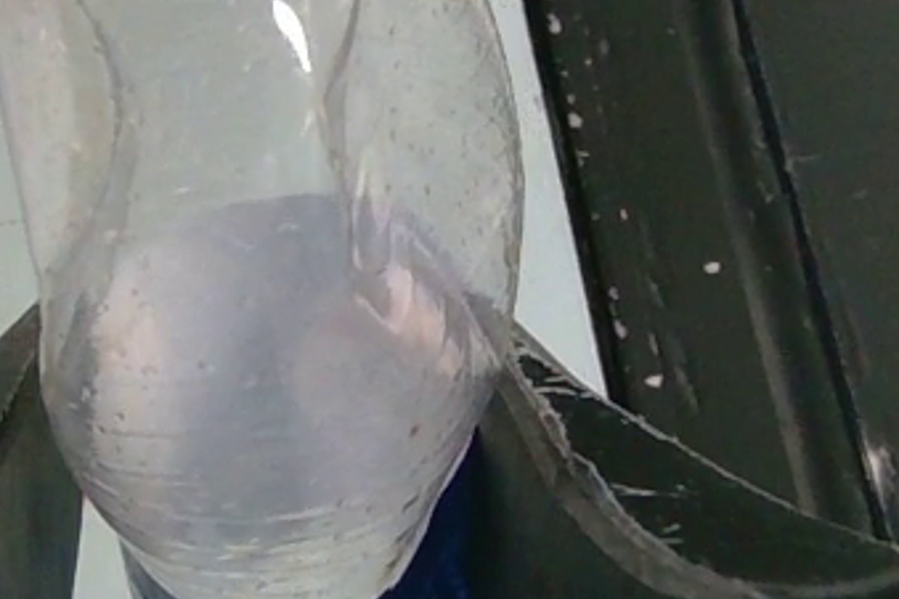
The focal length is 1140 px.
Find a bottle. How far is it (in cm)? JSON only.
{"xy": [239, 30], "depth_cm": 8.5}
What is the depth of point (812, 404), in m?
0.328
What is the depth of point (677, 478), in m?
0.085
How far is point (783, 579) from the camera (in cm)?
6.1
